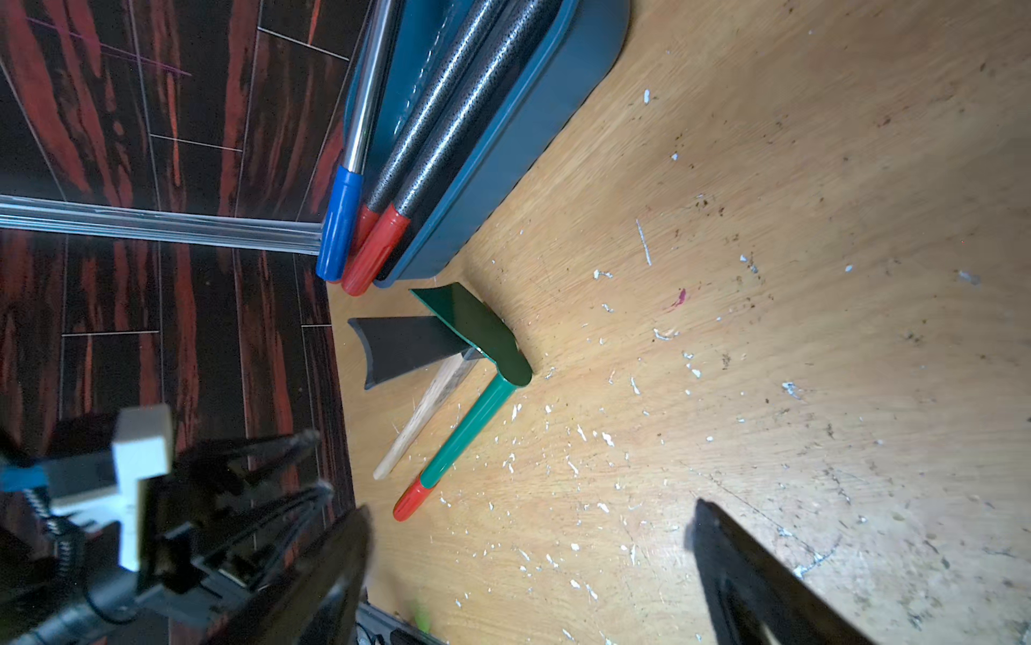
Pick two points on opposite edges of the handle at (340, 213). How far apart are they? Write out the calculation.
Actual size ≈ 10.8 cm
Opposite edges: (327, 281), (349, 171)
Size in the image = √((349 − 327)² + (281 − 171)²) = 112 px
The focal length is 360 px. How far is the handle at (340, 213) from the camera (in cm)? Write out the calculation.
Depth = focal length × actual size / size in the image = 360 × 10.8 / 112 = 34.7 cm
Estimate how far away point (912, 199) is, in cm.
15.0
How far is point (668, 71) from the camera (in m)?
0.224
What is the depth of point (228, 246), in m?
0.790
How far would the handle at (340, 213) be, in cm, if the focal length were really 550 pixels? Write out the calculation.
Depth = focal length × actual size / size in the image = 550 × 10.8 / 112 = 53.0 cm
